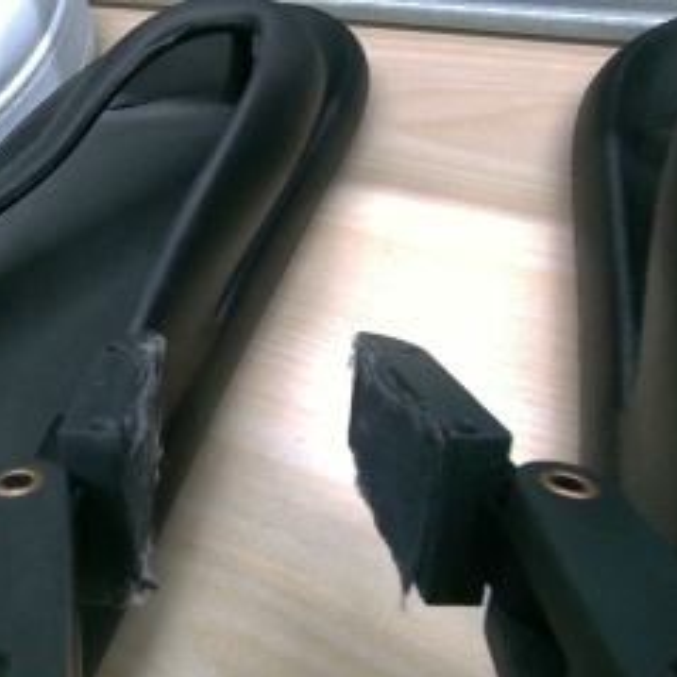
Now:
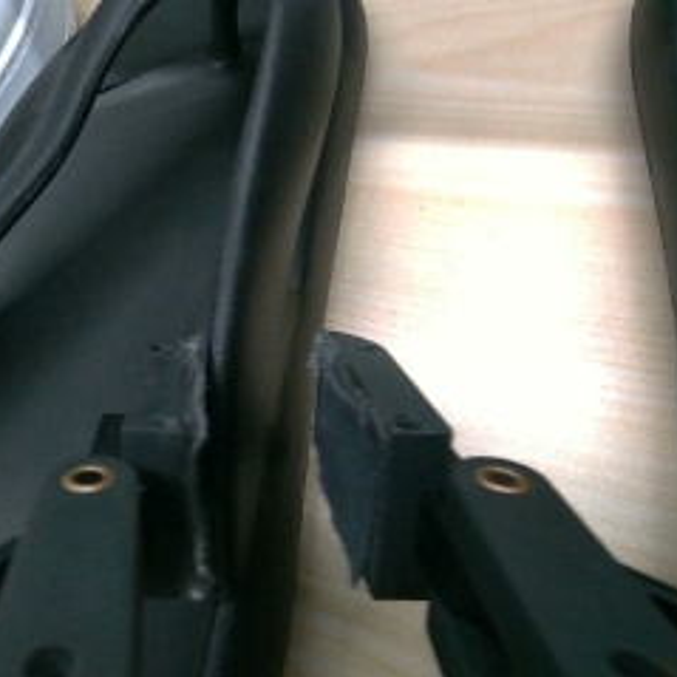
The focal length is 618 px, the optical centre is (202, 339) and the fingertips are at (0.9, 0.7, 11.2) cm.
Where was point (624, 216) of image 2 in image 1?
[553, 280]
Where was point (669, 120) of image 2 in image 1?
[593, 203]
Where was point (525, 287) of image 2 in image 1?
[465, 329]
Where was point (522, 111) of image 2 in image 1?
[480, 180]
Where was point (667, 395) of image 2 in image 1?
[569, 431]
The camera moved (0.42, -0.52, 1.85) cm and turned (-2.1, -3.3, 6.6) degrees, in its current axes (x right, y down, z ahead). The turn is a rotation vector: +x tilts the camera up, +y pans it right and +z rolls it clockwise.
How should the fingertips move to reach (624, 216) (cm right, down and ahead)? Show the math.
Match in image 1: (553, 280)
Lens distortion: small
Corrected for the turn = (553, 280) rotated by (2.1, 3.3, -6.6) degrees = (593, 211)
Shift in x = 593 - 624 = -31 px
Pixels from centre = 593 - 202 = 391 px
Depth = (focal length * move right - pixels from centre * move ahead) / shift = (618 * 0.42 - 391 * 1.85) / (-31) = (259.56 - 723.35) / (-31) = -463.79 / (-31) = 15.0 cm
Right of the camera = (x - centre x) * depth / focal length = (624 - 202) * 15.0 / 618 = 10.2 cm
Down from the camera = (y - centre y) * depth / focal length = (216 - 339) * 15.0 / 618 = -3.0 cm
Offset = (right, down, depth) - fingertips = (10.2, -3.0, 15.0) - (0.9, 0.7, 11.2) = (9.3, -3.7, 3.8) cm
Is that point where the fingertips would close? no
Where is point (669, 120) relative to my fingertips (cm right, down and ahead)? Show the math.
Match in image 1: (593, 203)
Lens distortion: small
Corrected for the turn = (593, 203) rotated by (2.1, 3.3, -6.6) degrees = (628, 125)
Shift in x = 628 - 669 = -41 px
Pixels from centre = 628 - 202 = 426 px
Depth = (focal length * move right - pixels from centre * move ahead) / shift = (618 * 0.42 - 426 * 1.85) / (-41) = (259.56 - 788.1) / (-41) = -528.54 / (-41) = 12.9 cm
Right of the camera: about 9.9 cm
Down from the camera: about -4.6 cm
Offset = (right, down, depth) - fingertips = (9.9, -4.6, 12.9) - (0.9, 0.7, 11.2) = (9.0, -5.3, 1.7) cm
Is that point where the fingertips would close? no
